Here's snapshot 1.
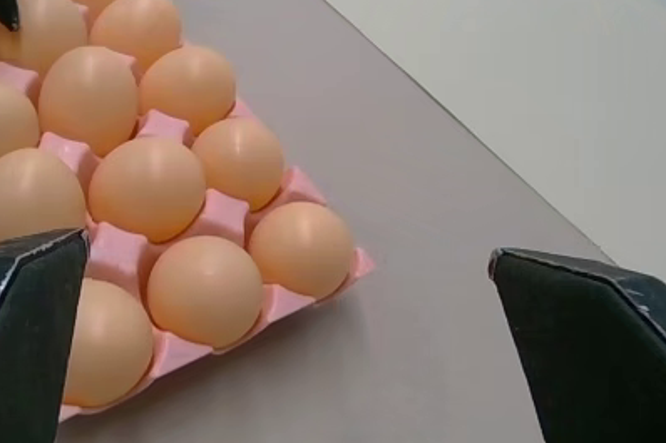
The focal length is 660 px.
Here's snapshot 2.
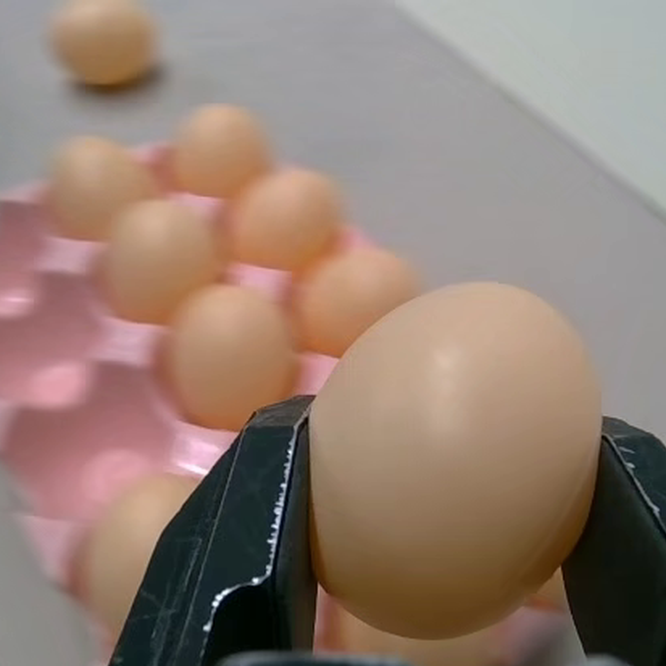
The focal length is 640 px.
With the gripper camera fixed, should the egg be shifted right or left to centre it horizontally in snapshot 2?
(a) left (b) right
a
